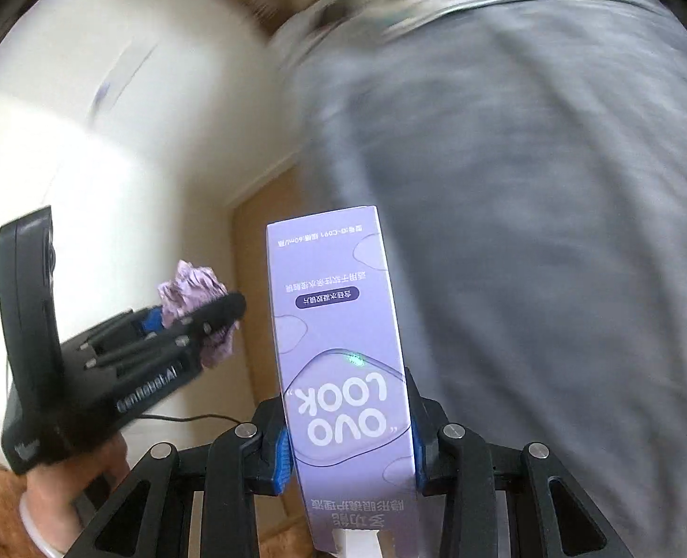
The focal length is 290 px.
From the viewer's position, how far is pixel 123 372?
0.371 ft

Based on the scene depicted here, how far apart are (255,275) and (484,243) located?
0.981 metres

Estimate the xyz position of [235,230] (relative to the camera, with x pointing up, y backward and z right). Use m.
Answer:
(0.216, -1.192, -0.470)

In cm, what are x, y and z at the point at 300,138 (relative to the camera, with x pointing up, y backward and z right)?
(15.4, -28.7, -4.7)

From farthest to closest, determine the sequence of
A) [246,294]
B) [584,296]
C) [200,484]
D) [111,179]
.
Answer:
[246,294] > [111,179] > [584,296] > [200,484]

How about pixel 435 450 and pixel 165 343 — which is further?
pixel 165 343

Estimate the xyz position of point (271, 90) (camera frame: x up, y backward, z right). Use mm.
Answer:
(630, -788, -235)

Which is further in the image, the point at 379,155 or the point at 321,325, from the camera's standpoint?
the point at 379,155

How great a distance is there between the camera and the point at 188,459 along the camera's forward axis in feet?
0.207

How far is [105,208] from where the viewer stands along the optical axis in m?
0.644

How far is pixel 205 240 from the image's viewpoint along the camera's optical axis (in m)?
1.023

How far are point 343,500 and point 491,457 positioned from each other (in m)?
0.047

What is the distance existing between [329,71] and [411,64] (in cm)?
11.1

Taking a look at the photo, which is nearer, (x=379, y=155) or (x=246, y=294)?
(x=379, y=155)

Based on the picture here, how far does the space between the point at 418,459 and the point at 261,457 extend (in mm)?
45

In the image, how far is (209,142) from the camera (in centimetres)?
90.5

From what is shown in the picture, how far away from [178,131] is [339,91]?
83.5 cm

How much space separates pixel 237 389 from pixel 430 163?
0.916 meters

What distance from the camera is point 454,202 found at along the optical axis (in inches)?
7.39

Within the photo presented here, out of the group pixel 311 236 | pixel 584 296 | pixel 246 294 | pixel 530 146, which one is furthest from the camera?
pixel 246 294

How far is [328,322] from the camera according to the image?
0.287 ft

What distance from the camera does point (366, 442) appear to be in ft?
0.245

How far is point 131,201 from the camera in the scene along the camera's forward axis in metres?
0.748
